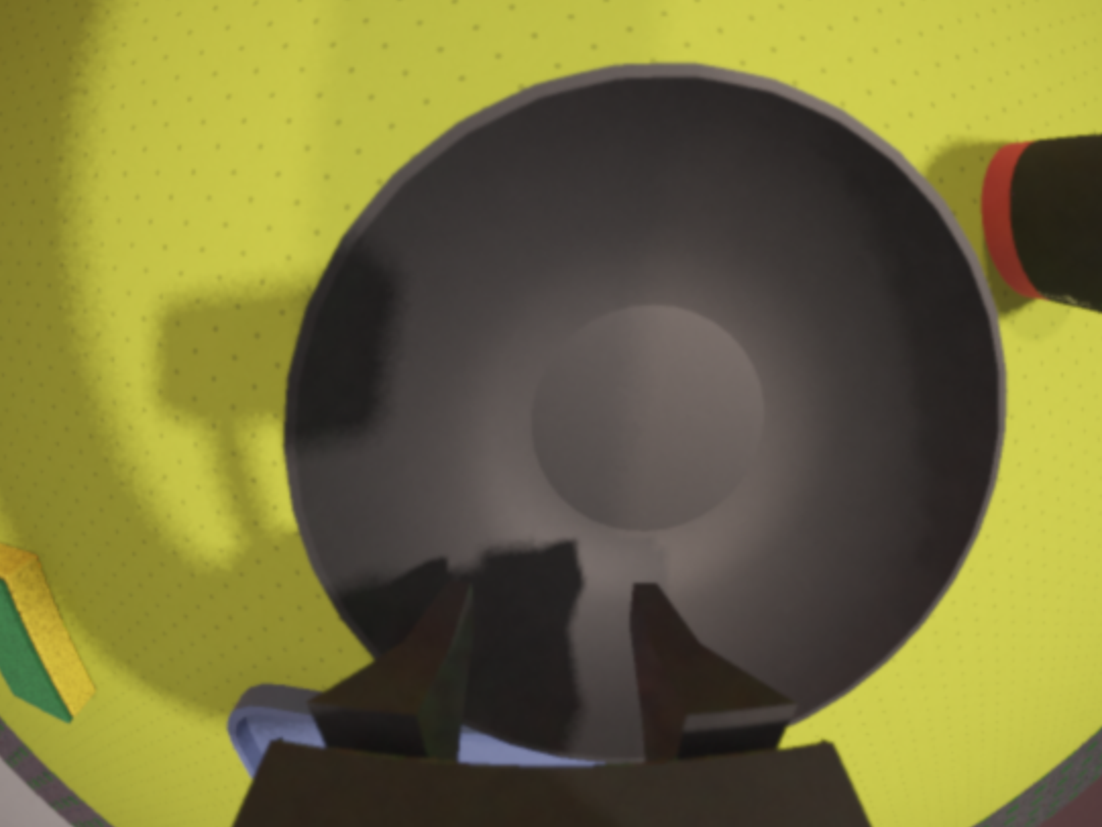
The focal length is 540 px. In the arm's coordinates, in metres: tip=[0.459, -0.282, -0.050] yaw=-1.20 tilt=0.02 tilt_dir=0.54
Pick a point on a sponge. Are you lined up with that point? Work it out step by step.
Sponge: pixel (23, 628)
Where the gripper would land: (552, 532)
Offset right in the picture ≈ -0.272 m
Offset up in the picture ≈ -0.060 m
Picture right, in the arm's axes = (cos(yaw), sin(yaw)) = (cos(-1.20), sin(-1.20)) = (0.362, -0.932)
Picture up, in the arm's axes = (-sin(yaw), cos(yaw)) = (0.932, 0.362)
Move = offset right × picture right + offset up × picture up = -0.272 × (0.362, -0.932) + (-0.060) × (0.932, 0.362) = (-0.154, 0.232) m
Goal = tip + move = (0.459, -0.282) + (-0.154, 0.232) = (0.305, -0.050) m
Distance to move = √((-0.154)² + 0.232²) = 0.278 m
Lined up (within 0.02 m)? 0.278 ≥ 0.02, so no
